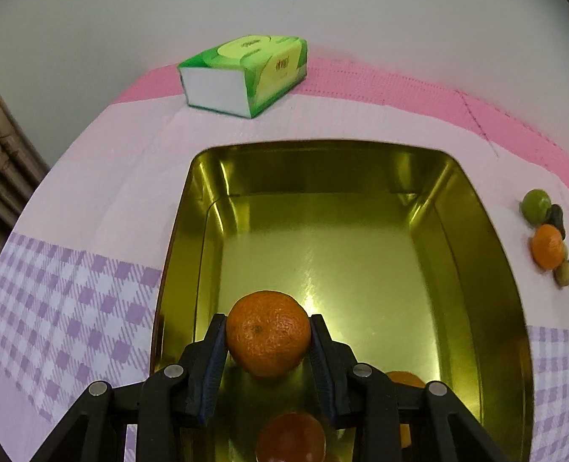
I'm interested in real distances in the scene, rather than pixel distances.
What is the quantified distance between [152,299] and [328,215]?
0.129 m

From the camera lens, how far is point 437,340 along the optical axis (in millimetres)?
129

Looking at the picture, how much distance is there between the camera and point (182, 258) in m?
0.121

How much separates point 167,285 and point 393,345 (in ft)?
0.404

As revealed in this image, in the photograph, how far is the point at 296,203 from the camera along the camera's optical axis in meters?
0.183

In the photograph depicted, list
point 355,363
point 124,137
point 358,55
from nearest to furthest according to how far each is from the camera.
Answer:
point 355,363
point 124,137
point 358,55

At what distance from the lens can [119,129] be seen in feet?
0.874

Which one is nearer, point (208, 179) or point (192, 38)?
point (208, 179)

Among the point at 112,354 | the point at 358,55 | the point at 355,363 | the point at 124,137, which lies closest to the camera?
the point at 355,363

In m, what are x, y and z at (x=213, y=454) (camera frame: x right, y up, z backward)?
(-0.036, -0.116, -0.095)

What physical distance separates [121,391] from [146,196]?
168 millimetres

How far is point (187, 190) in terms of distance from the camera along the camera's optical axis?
13.1 cm

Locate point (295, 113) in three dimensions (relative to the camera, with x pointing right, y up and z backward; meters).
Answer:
(0.013, 0.127, -0.260)

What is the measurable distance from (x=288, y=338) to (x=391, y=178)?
0.134 m

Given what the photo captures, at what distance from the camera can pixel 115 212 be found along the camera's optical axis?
18.7 centimetres

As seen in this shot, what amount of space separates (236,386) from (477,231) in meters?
0.168

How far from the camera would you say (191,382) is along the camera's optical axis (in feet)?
0.220

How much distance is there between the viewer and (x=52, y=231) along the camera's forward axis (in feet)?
0.590

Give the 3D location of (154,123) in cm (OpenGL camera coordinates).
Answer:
(-15.1, 13.2, -26.3)

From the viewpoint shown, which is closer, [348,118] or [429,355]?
[429,355]

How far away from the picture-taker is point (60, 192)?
0.686 feet

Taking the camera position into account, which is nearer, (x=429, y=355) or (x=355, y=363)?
(x=355, y=363)

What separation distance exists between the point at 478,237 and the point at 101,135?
406mm
